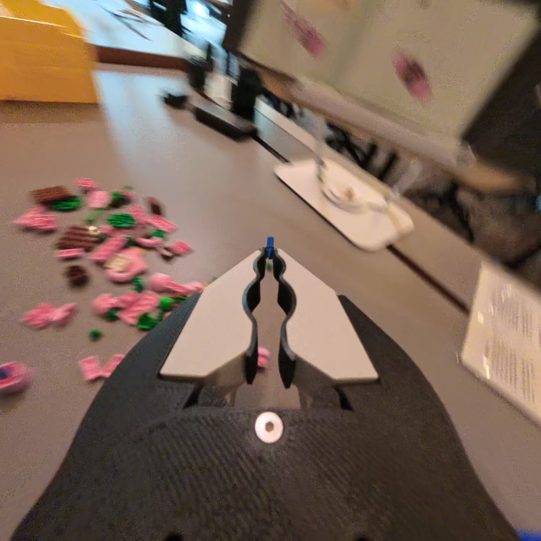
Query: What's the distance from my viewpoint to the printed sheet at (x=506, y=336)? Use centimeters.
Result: 27.9 centimeters.
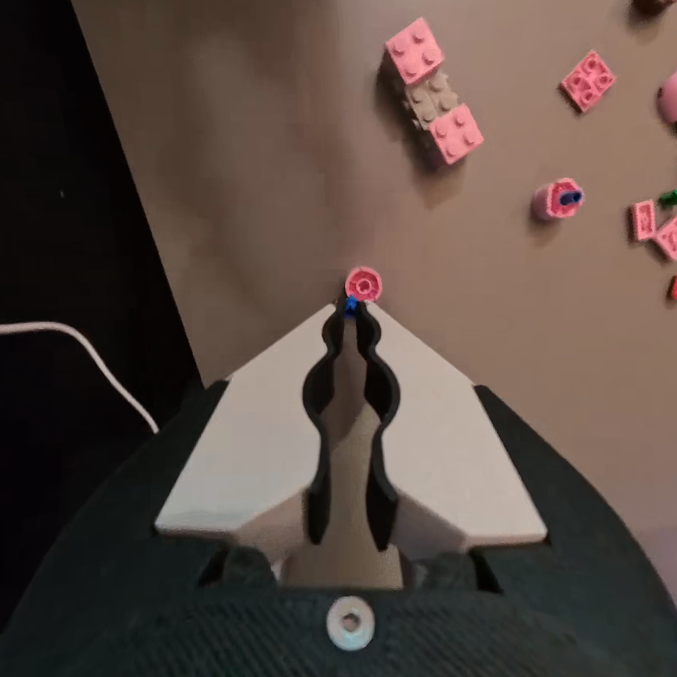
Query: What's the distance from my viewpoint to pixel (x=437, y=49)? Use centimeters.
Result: 14.8 centimeters.
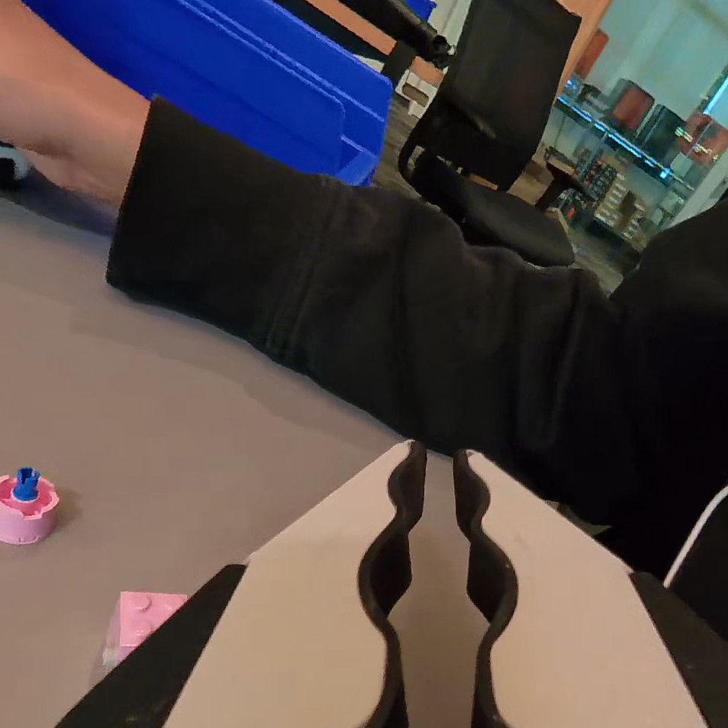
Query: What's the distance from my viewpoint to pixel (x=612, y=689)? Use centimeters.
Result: 6.5 centimeters.
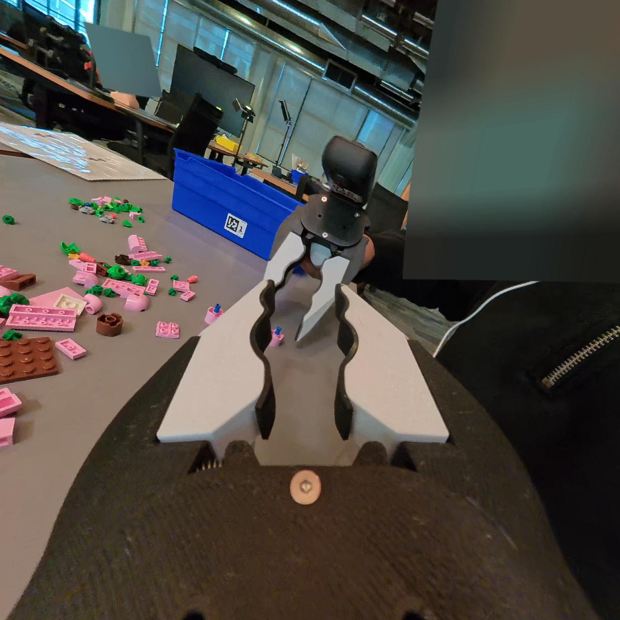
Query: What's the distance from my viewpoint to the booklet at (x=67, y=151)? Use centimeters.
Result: 50.6 centimeters.
